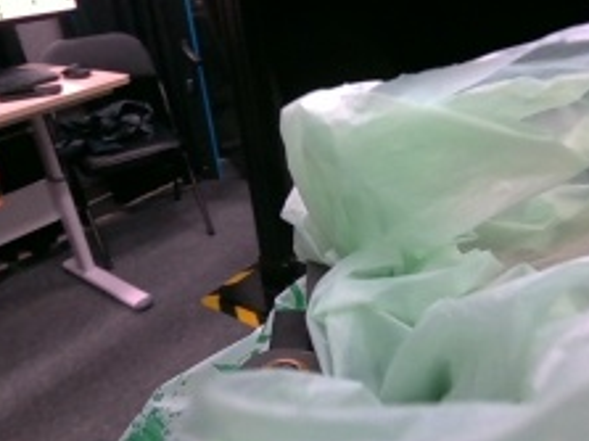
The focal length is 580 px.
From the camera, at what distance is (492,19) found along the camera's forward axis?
115.8cm

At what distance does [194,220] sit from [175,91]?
1.777 feet

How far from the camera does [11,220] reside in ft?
6.456

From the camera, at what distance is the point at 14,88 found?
1.617 metres

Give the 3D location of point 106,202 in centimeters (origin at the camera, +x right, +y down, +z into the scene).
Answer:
(-83.4, -7.9, 260.6)

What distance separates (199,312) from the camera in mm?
1870

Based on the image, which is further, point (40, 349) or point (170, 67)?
point (170, 67)

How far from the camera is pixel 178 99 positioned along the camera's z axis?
7.973 feet

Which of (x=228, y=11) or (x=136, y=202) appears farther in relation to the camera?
(x=136, y=202)

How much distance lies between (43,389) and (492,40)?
1.471 metres

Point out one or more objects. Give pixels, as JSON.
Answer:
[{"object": "bag", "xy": [492, 270]}]

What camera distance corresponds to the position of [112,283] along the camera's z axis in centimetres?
203.8

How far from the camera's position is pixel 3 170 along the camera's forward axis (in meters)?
1.937

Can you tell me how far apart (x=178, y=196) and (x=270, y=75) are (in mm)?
1272

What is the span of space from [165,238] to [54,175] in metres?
0.526

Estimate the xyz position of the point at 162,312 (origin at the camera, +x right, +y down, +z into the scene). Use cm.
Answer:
(-43.2, 30.6, 189.4)

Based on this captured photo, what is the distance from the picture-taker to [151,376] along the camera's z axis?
1623mm

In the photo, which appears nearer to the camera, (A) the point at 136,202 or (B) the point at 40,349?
(B) the point at 40,349
